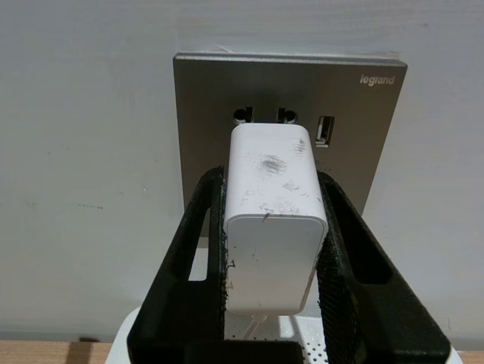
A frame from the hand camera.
How wide does the hand have to open to take the white adapter at (273, 225)? Measure in centimeters. Digits only. Answer: 2.9
I'd like the real length of the white adapter at (273, 225), please. Measure in centimeters. Digits only. Answer: 6.9
What's the length of the vector from the grey wall socket at (374, 136) to the white adapter at (273, 225)? Measure in centimeters. Digits only. Answer: 6.9
What's the z-distance of the grey wall socket at (374, 136) from the camera? Measure in centimeters. Digits only. Answer: 13.6
distance camera the white adapter at (273, 225)
Measure in centimeters. Digits only. Answer: 9.5
